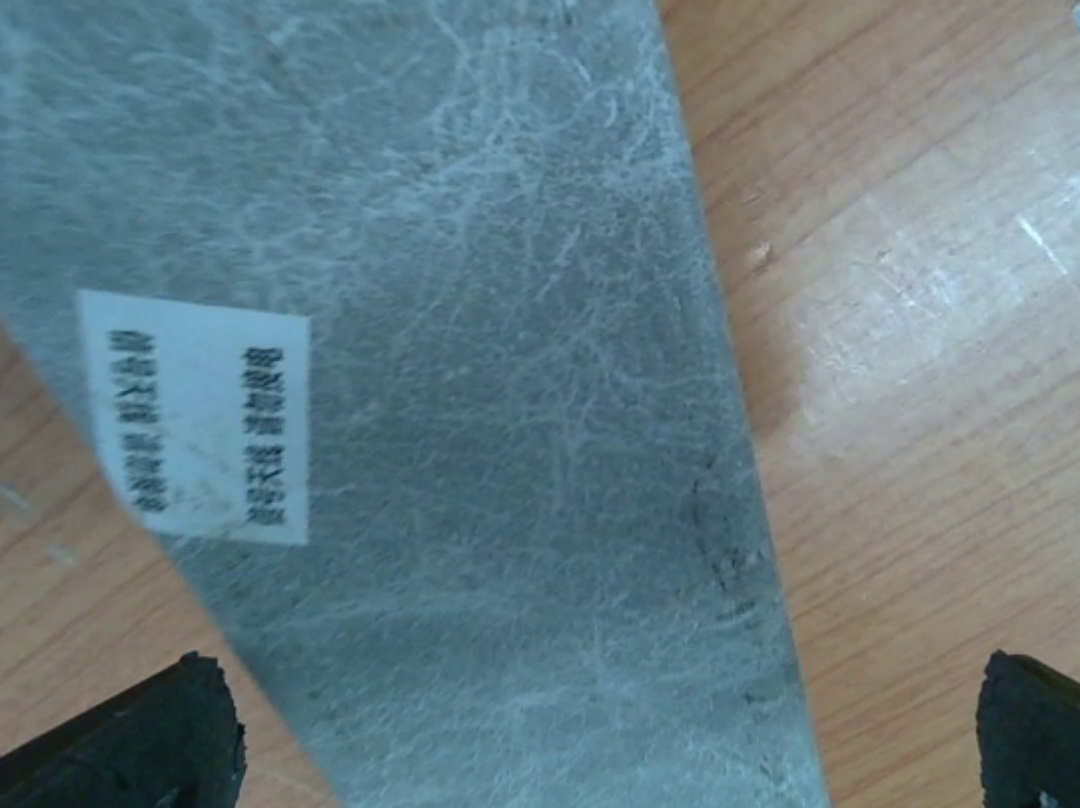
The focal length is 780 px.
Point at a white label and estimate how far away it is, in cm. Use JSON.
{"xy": [196, 386], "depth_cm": 7.3}
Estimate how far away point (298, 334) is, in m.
0.072
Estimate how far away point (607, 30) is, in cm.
6.2
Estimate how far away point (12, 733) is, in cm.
14.0
